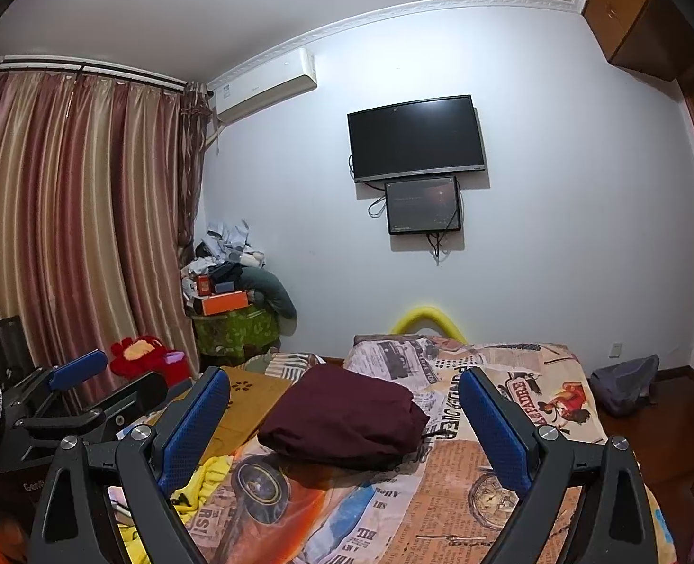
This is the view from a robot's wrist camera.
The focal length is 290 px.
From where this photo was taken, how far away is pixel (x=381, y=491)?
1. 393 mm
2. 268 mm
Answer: 1. 393 mm
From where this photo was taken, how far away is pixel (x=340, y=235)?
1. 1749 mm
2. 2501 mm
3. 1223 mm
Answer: 1. 1749 mm
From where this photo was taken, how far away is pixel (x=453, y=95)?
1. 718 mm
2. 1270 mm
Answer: 2. 1270 mm
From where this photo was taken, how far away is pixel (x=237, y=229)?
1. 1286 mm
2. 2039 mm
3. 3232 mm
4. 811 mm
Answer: 2. 2039 mm
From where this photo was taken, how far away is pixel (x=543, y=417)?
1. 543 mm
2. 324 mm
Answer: 1. 543 mm
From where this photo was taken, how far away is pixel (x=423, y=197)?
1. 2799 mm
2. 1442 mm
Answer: 2. 1442 mm
